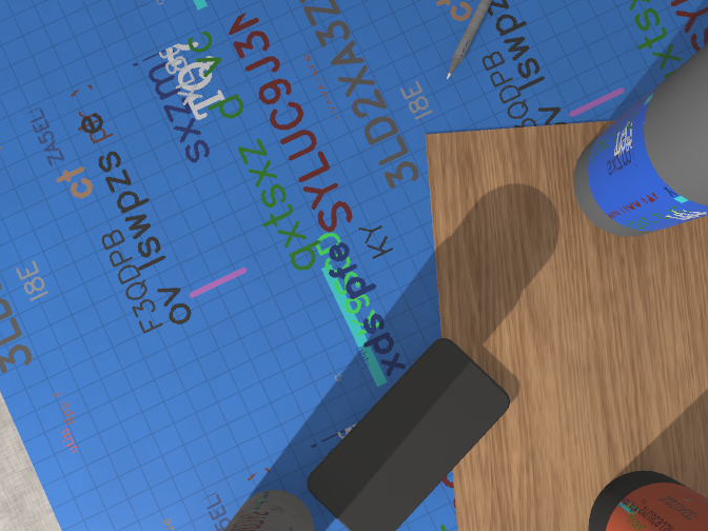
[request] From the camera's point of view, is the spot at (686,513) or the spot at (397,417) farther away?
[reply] the spot at (397,417)
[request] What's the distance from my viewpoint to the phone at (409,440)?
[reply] 54 centimetres
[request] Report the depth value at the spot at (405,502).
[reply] 54 centimetres
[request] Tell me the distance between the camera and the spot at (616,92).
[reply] 56 centimetres
